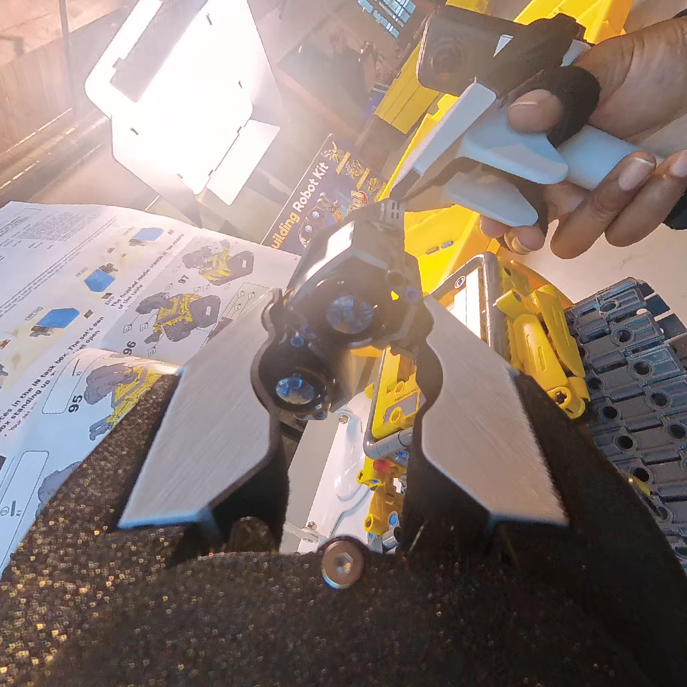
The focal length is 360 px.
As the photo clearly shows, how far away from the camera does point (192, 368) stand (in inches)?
3.78

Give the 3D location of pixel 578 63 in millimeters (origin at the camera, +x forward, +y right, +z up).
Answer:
(169, 114, 135)

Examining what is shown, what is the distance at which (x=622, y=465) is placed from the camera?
129 mm

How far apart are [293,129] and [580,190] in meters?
0.625

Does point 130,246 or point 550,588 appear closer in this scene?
point 550,588

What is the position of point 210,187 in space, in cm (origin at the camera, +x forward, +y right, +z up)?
(69.9, -25.5, 30.0)

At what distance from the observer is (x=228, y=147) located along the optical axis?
0.703 m

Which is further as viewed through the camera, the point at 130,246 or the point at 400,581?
the point at 130,246

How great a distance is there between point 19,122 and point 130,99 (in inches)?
169.70

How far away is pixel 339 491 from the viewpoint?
393mm

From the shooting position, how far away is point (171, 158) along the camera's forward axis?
597 mm

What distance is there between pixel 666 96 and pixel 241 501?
25.0cm

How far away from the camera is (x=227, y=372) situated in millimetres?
95

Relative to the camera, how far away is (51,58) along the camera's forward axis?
3.141 metres

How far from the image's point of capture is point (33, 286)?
0.362 m

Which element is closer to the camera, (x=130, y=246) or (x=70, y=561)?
(x=70, y=561)

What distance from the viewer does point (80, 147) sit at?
337.3 centimetres

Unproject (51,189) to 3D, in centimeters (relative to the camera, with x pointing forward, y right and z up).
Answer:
(327.4, -258.6, 137.2)

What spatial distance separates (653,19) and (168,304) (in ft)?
1.903

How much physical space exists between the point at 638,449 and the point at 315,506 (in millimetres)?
373

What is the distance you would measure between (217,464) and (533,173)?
168mm
